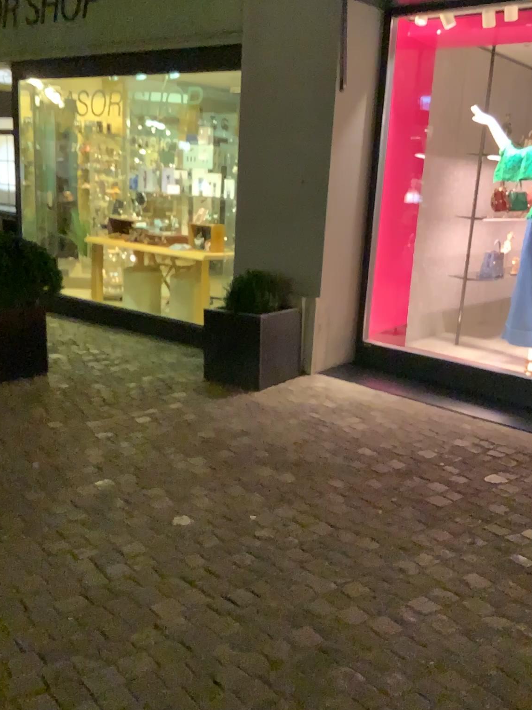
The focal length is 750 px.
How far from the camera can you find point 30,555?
2.79 metres

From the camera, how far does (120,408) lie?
4.50 meters

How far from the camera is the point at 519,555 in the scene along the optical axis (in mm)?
2890

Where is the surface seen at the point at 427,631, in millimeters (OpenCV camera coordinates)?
(524, 893, 2381)

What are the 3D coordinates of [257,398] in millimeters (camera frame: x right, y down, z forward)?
(-58, 282, 4907)

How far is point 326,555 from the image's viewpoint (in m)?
2.87

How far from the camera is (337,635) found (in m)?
2.35

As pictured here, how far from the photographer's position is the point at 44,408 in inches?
176

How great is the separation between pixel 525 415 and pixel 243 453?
6.51 ft

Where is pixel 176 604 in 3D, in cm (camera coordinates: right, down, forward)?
(-30, 84, 251)

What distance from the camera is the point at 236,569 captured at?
2744 millimetres

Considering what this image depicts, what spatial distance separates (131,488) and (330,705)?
1.62m

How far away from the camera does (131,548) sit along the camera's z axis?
287 cm

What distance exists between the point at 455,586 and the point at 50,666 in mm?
1404

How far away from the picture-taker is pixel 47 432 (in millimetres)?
4057

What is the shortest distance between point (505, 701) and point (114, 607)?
1252mm

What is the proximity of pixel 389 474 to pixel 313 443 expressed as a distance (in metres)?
0.54
